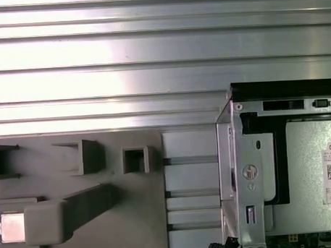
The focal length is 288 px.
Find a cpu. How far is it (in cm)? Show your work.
Location: (11, 228)
Edges: (12, 212), (12, 242)
Apparent size = 242 − 212 = 30 px
Physical size ≈ 3.4 cm
Distance = focal length × physical size / apparent size = 288 × 3.4 / 30 = 32.6 cm
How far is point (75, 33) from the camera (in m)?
0.354
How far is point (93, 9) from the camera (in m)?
0.355
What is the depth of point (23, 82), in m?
0.352
